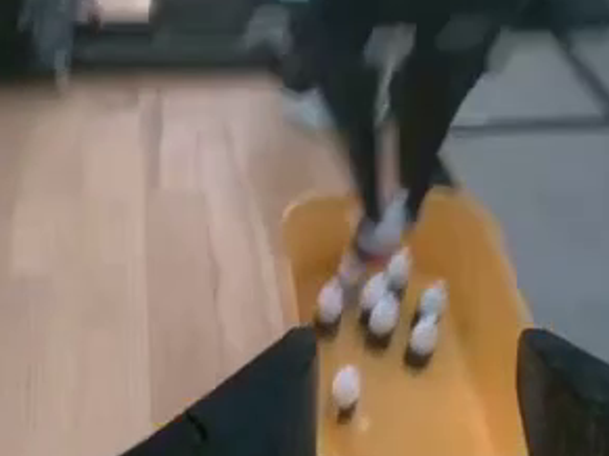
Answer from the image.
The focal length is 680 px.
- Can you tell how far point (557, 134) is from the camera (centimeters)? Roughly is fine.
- Roughly 207 cm.
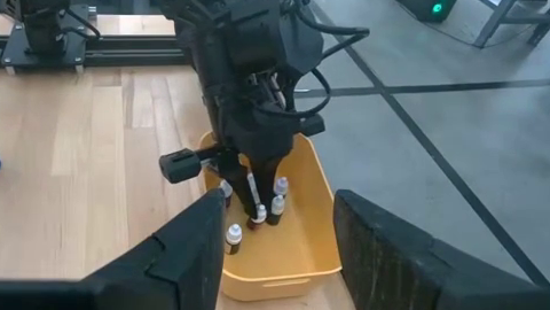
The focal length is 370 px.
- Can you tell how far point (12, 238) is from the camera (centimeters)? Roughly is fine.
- Roughly 39 cm.
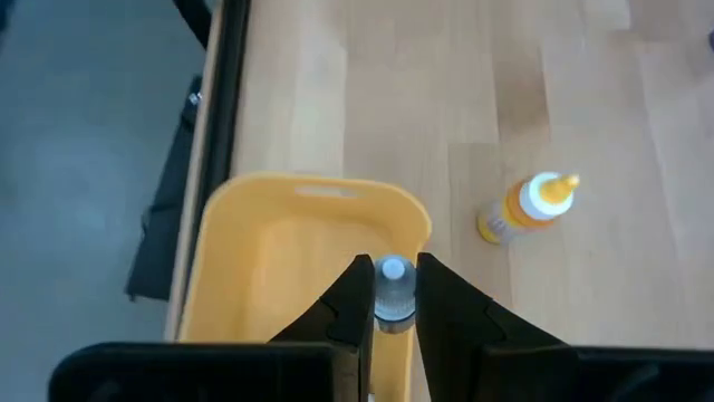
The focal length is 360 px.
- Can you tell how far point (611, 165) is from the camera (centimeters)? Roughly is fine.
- Roughly 32 cm.
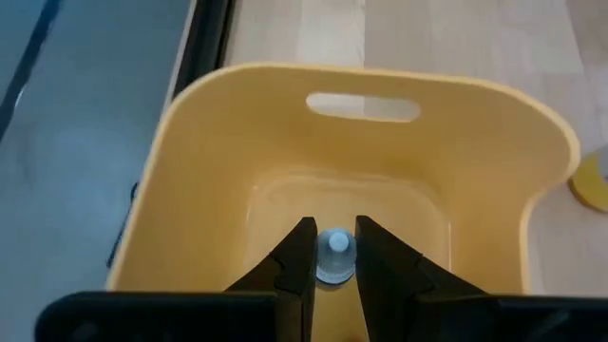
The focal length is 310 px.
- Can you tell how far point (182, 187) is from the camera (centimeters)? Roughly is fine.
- Roughly 12 cm.
